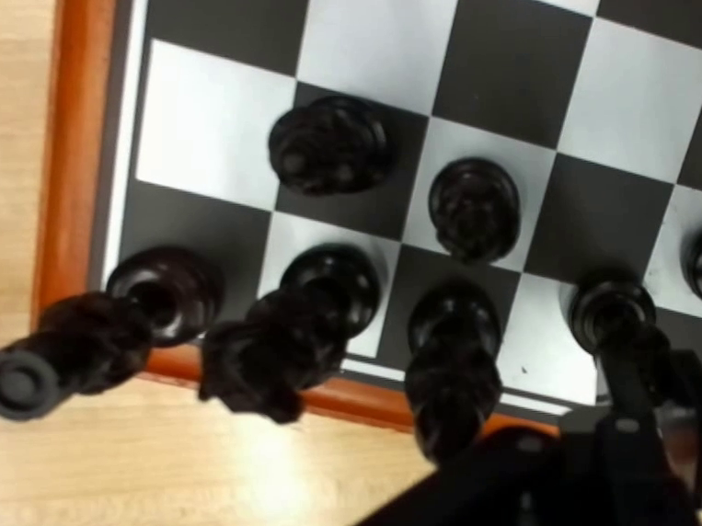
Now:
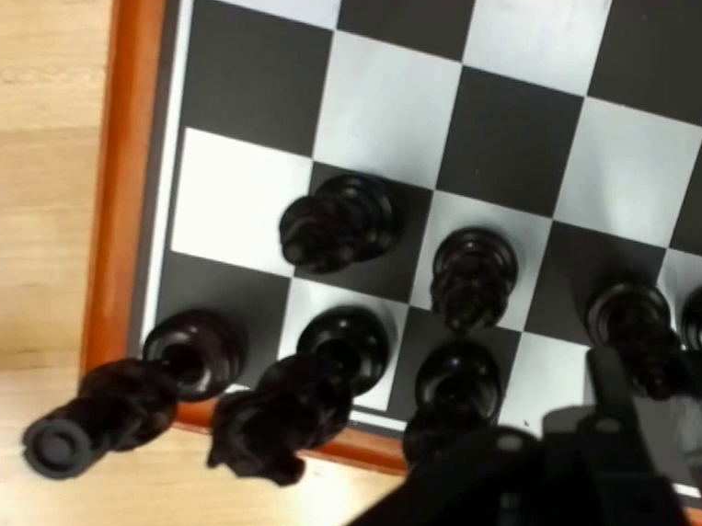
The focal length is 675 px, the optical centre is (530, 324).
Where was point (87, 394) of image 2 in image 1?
[50, 327]
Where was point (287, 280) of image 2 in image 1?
[267, 214]
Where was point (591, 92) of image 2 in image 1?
[600, 12]
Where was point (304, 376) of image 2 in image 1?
[298, 309]
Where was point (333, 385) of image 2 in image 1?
[329, 320]
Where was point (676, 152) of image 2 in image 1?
[687, 80]
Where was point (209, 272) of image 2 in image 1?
[179, 205]
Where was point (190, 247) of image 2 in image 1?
[157, 177]
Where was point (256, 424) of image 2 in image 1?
[251, 355]
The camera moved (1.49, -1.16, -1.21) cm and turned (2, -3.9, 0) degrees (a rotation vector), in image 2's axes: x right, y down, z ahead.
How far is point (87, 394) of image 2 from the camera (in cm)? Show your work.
Match in image 1: (50, 327)
Lens distortion: small
With the camera's turn undone = (50, 327) rotated by (-2, 3.9, 0) degrees = (116, 350)
Shift in y = 350 - 394 = -44 px
Pixels from centre = 350 - 324 = 26 px
Depth = (focal length × move down - pixels from centre × move ahead) / shift = (675 × (-1.16) - 26 × (-1.21)) / (-44) = (-783 - (-31.46)) / (-44) = -751.54 / (-44) = 17.1 cm
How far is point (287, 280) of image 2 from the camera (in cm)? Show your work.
Match in image 1: (267, 214)
Lens distortion: small
With the camera's turn undone = (267, 214) rotated by (-2, 3.9, 0) degrees = (320, 240)
Shift in y = 240 - 280 = -40 px
Pixels from centre = 240 - 324 = -84 px
Depth = (focal length × move down - pixels from centre × move ahead) / shift = (675 × (-1.16) - (-84) × (-1.21)) / (-40) = (-783 - 101.64) / (-40) = -884.64 / (-40) = 22.1 cm
